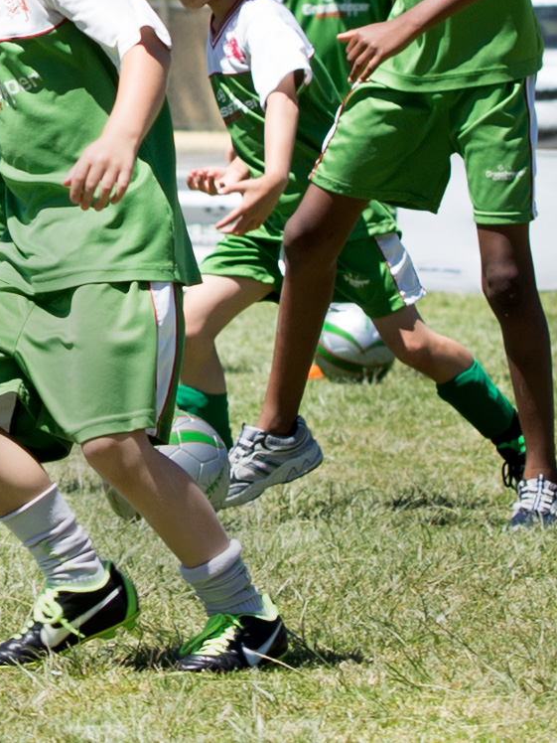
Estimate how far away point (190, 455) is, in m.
8.742
